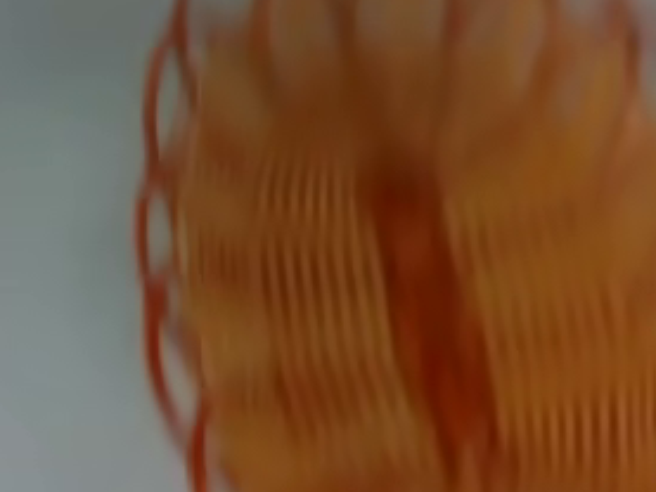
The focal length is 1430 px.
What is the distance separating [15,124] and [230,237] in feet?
0.23

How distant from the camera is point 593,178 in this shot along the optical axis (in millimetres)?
332

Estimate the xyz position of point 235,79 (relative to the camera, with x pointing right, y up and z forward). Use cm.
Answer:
(-2.2, 4.0, 34.5)

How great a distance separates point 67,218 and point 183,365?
0.05m

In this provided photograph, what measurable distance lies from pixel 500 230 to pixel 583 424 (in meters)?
0.05

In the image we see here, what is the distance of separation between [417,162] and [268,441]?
75mm

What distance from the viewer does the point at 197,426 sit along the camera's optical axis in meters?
0.31

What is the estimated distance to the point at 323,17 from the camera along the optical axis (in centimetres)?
35.1

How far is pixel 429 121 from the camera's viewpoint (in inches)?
13.33

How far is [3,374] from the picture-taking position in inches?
13.06

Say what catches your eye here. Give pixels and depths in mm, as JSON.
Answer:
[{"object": "basket", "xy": [460, 280], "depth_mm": 325}]

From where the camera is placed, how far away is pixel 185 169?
13.33 inches

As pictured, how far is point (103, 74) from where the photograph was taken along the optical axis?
362 millimetres

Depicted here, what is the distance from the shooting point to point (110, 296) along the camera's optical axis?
338 millimetres

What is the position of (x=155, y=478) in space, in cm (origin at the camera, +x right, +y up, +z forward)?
(-3.8, -5.2, 32.0)
